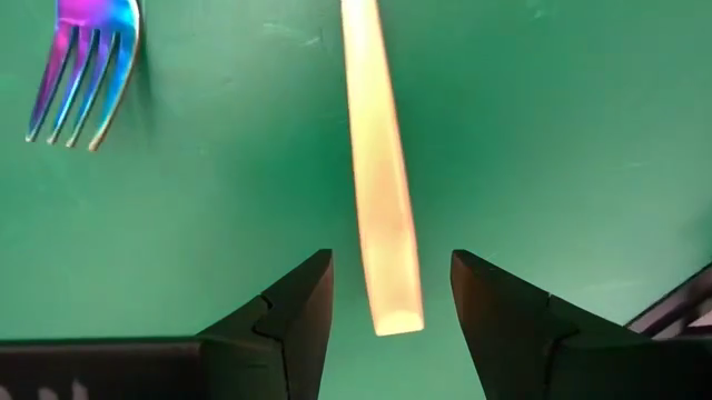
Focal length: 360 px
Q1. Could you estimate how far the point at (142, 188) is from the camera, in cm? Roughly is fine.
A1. Its depth is about 12 centimetres.

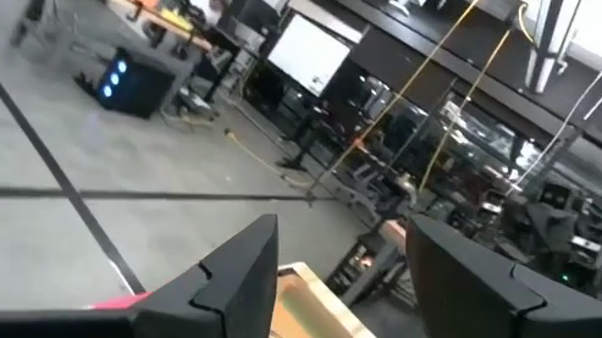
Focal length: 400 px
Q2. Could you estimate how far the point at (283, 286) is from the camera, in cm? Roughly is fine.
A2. Its depth is about 83 centimetres.

